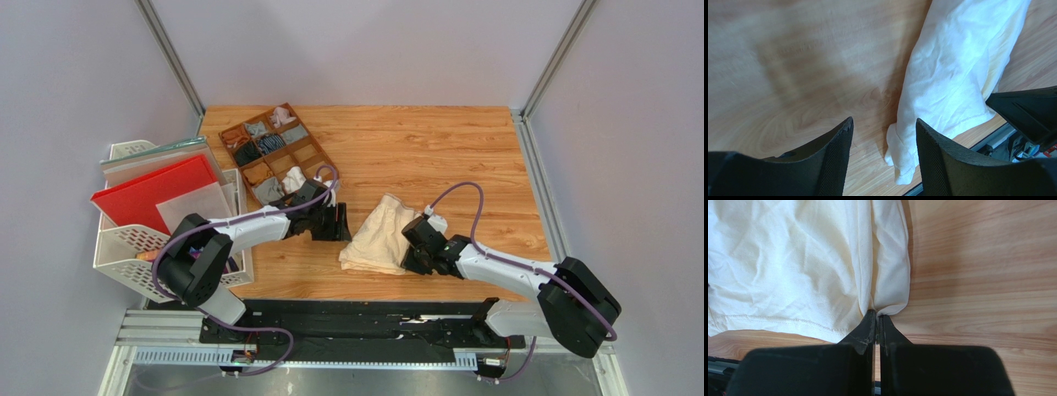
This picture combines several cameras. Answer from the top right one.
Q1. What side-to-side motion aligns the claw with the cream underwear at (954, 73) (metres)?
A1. 0.069 metres right.

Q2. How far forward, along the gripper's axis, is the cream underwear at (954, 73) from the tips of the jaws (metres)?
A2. 0.053 metres from the fingertips.

